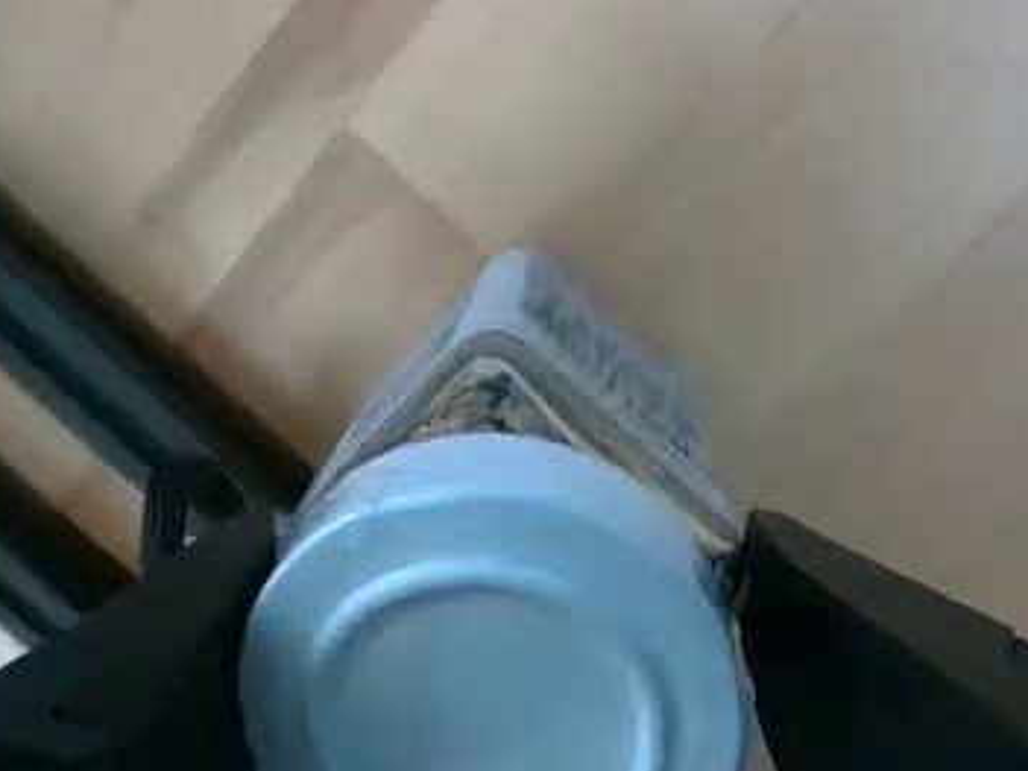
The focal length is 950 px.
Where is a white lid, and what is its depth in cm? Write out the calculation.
Pixel: (490, 693)
Edges: (244, 671), (733, 671)
Apparent size = 733 - 244 = 489 px
True size ≈ 4.2 cm
Distance from the camera = focal length * true size / apparent size = 950 * 4.2 / 489 = 8.2 cm
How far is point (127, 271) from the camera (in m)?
0.196
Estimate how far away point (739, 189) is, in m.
0.161
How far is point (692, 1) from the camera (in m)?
0.154
